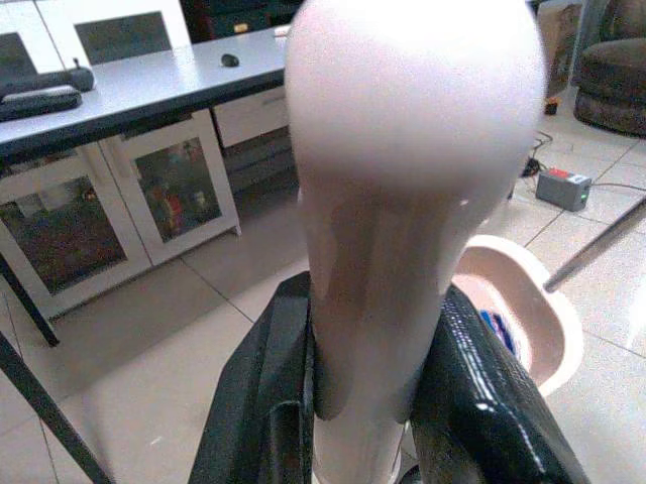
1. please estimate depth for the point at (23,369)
Roughly 0.595 m
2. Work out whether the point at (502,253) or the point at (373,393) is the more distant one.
The point at (502,253)
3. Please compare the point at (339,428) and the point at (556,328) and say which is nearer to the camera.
The point at (339,428)
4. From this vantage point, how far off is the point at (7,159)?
Roughly 0.517 m
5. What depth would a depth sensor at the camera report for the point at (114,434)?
Roughly 0.878 m
